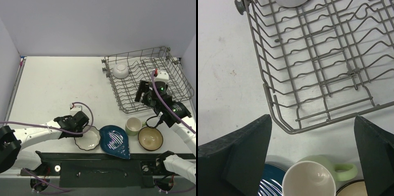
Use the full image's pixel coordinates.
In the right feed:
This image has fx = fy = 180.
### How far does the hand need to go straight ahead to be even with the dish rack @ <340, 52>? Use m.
Approximately 0.239 meters.

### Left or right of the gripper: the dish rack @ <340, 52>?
Hmm, right.

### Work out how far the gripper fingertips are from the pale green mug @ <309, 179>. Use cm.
About 19.2 centimeters.

